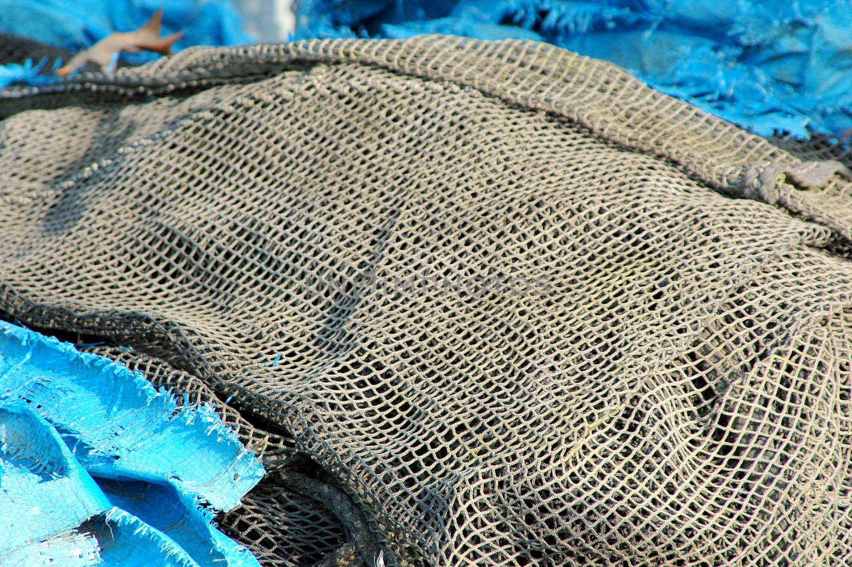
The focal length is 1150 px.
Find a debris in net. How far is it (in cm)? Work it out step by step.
Position in the image: (123, 42)
Edges: (55, 73), (181, 31)
Apparent size = √((181 - 55)² + (73 - 31)²) = 133 px
True size ≈ 11.0 cm
Depth = focal length · true size / apparent size = 1150 · 11.0 / 133 = 95.1 cm
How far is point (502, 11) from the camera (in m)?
0.872
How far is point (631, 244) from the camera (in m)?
0.692
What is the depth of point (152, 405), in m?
0.674
